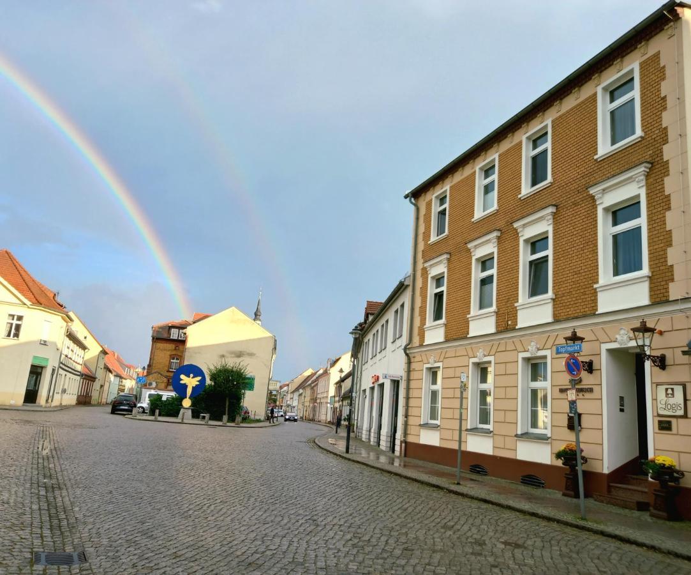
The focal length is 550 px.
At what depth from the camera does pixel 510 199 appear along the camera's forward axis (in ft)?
53.2

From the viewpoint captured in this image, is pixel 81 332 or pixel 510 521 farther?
pixel 81 332

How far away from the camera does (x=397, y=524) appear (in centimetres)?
813

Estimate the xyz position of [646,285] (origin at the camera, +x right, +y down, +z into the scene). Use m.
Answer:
(6.05, -0.04, 11.10)

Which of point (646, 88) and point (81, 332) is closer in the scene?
point (646, 88)

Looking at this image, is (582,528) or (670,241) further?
(670,241)

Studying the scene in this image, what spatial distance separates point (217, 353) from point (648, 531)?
189ft

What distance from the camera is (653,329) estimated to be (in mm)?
10469

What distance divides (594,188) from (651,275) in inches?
109

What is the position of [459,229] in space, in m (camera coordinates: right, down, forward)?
(3.85, -1.96, 18.73)

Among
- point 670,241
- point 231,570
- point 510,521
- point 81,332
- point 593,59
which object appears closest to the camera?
point 231,570

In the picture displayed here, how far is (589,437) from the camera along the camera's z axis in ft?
39.0

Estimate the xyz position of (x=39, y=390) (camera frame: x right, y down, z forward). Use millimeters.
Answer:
(-24527, 8218, 44344)

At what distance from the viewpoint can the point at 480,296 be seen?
1717 cm

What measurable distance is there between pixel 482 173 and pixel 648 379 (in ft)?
31.1

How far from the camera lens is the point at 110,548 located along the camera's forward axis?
19.6 ft

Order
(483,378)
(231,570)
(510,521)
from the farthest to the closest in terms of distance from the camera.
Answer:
(483,378) → (510,521) → (231,570)

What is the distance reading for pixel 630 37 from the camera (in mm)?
12555

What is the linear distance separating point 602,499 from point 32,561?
1030 centimetres

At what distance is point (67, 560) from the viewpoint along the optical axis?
5500 millimetres

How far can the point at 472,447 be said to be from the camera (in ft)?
52.3

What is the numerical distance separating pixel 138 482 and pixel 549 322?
32.4ft

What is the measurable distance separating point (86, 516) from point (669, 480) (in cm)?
932
